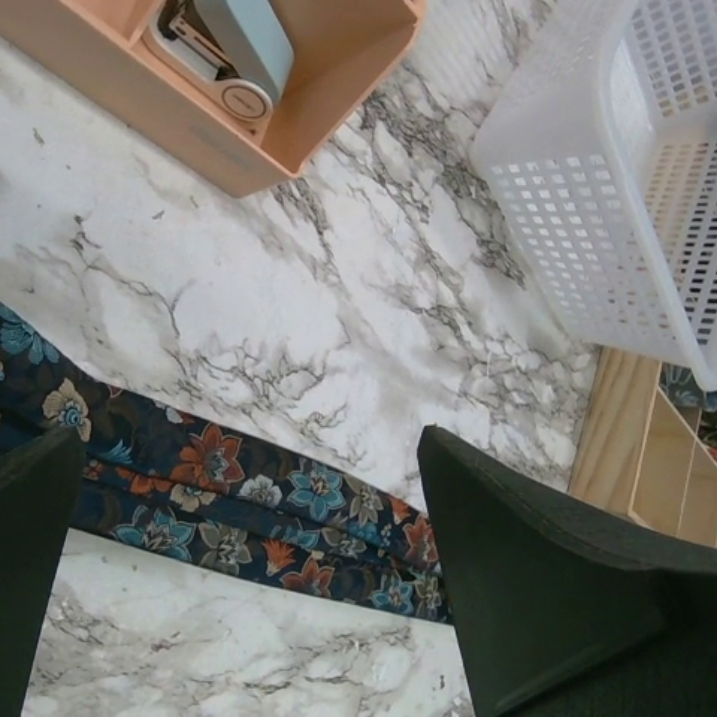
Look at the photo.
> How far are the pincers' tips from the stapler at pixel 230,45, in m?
That's about 0.171 m.
